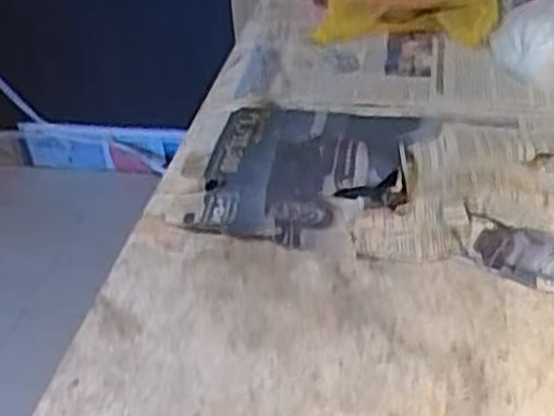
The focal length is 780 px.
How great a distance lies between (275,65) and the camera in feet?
2.48

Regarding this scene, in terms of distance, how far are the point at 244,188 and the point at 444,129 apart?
174 millimetres

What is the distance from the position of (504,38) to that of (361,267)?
0.995ft

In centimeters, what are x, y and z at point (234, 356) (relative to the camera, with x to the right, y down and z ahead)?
(-2.6, 9.2, 48.9)

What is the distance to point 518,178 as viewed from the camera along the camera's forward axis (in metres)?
0.57

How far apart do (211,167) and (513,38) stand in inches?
11.95

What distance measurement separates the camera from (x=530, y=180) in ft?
1.88

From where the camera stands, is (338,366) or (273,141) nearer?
(338,366)

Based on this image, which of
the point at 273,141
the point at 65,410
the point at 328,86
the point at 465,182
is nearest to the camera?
the point at 65,410

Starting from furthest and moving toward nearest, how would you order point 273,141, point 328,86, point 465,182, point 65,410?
point 328,86, point 273,141, point 465,182, point 65,410

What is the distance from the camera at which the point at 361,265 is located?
55.1 centimetres

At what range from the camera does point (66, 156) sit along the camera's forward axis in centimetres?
224.5

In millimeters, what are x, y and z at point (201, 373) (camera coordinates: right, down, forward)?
(-46, 101, 481)

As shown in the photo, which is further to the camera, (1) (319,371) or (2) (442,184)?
(2) (442,184)

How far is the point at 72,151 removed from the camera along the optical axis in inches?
87.71

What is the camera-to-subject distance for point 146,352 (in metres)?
0.50

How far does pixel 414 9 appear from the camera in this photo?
77.4 centimetres

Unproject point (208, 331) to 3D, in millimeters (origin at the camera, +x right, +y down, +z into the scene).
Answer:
(-44, 80, 509)

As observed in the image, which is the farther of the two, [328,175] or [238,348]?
[328,175]

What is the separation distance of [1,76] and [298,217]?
1798 mm

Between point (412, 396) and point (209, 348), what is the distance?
0.13m

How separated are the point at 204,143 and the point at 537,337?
12.91 inches

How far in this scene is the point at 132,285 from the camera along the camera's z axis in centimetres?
55.2
